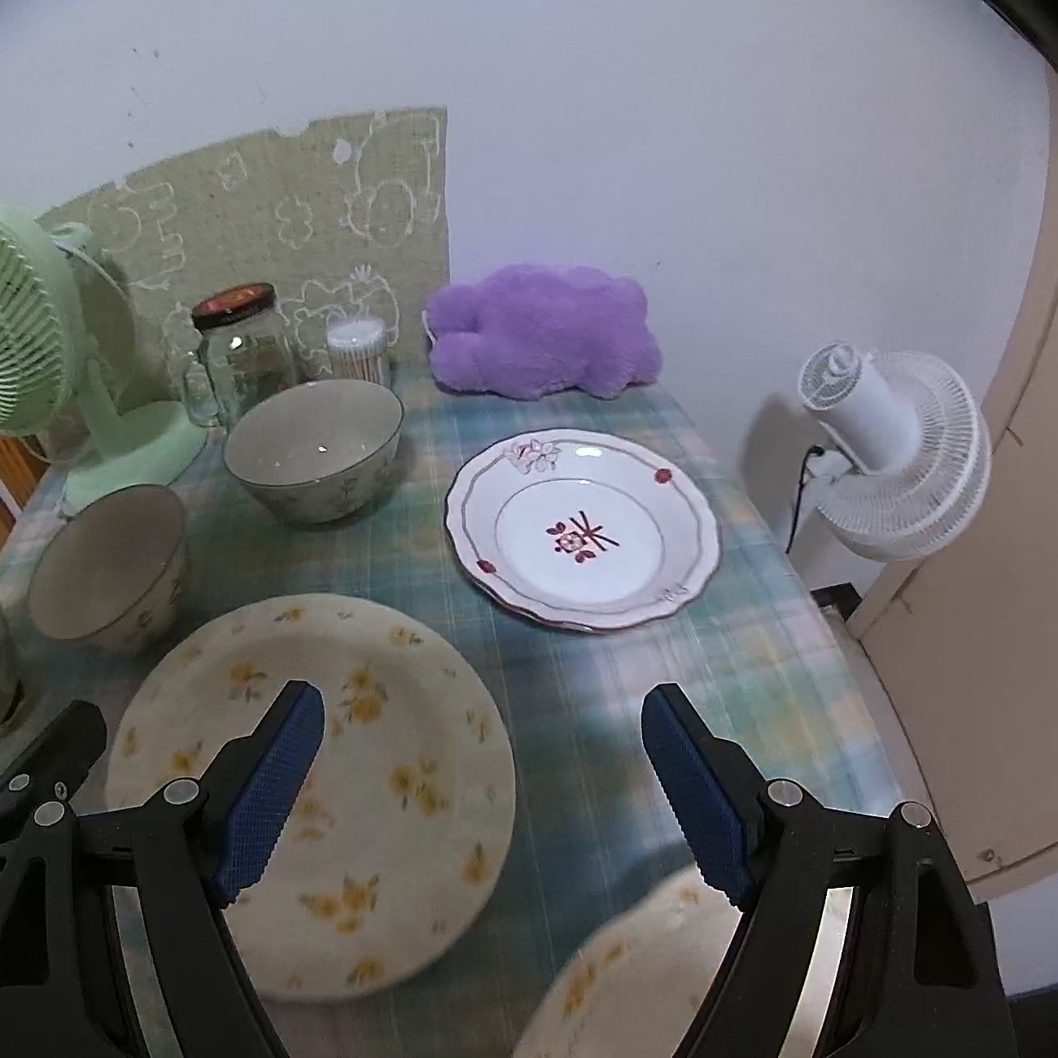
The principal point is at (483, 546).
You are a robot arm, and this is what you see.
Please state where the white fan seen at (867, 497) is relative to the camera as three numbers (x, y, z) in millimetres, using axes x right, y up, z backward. (465, 72, -471)
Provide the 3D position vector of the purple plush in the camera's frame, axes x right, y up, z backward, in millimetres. (46, 200, -413)
